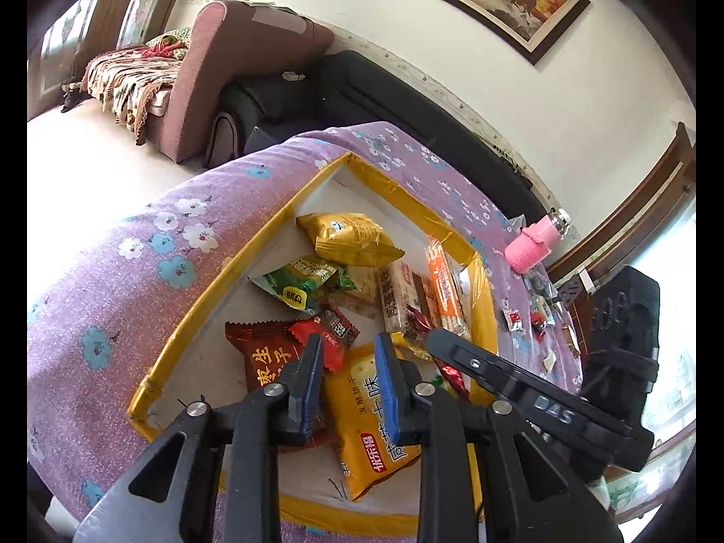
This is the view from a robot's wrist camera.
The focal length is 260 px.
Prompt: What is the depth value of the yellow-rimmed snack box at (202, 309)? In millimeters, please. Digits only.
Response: 110

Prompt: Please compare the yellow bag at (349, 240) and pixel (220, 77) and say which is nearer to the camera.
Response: yellow bag at (349, 240)

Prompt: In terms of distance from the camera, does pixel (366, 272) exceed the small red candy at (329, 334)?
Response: Yes

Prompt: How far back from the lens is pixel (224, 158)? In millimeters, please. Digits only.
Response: 1122

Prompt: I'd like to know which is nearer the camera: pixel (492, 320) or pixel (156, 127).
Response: pixel (492, 320)

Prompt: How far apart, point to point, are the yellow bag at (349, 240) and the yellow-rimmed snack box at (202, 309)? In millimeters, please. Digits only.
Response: 104

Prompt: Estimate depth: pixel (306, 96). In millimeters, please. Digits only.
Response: 1181

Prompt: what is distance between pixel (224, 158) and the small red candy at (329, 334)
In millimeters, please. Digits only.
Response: 1316

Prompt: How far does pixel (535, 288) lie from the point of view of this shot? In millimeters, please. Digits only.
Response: 509

